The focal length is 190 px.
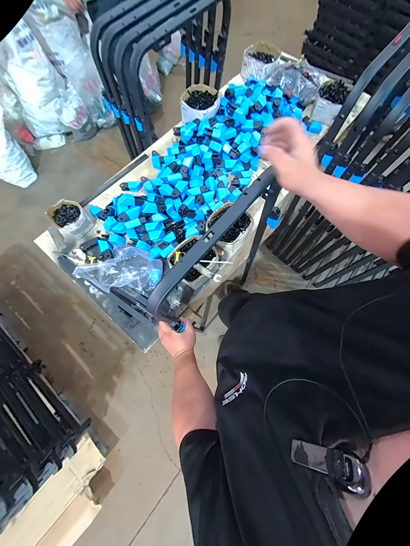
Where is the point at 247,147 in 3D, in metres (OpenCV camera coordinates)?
(0.174, -0.511, 0.783)

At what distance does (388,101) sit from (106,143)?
7.246 ft

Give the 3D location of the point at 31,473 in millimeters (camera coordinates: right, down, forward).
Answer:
(-707, 820, 786)

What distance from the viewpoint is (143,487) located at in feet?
3.94

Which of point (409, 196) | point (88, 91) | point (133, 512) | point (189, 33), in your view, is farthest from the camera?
point (88, 91)

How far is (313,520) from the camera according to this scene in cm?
15.0

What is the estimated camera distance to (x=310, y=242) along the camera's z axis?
1.50 m

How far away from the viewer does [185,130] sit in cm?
84.4

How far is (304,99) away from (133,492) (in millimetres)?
2392

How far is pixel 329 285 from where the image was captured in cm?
134.0

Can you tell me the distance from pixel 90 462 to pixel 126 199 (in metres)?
1.43

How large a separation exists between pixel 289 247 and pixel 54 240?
58.04 inches

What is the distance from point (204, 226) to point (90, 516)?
1.64m

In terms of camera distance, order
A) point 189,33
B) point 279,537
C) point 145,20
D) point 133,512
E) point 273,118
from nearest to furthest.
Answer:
1. point 279,537
2. point 145,20
3. point 273,118
4. point 189,33
5. point 133,512

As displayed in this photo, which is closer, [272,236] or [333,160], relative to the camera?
[333,160]

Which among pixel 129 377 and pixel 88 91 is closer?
pixel 129 377

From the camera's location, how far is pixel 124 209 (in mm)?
703

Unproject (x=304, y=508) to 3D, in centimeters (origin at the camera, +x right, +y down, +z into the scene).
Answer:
(8.1, 19.2, 15.7)

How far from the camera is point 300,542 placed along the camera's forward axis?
5.88 inches

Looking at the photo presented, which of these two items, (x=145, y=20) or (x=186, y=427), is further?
(x=145, y=20)

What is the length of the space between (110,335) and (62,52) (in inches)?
99.61

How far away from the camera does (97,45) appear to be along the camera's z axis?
0.67 m

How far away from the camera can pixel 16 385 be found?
100.9cm
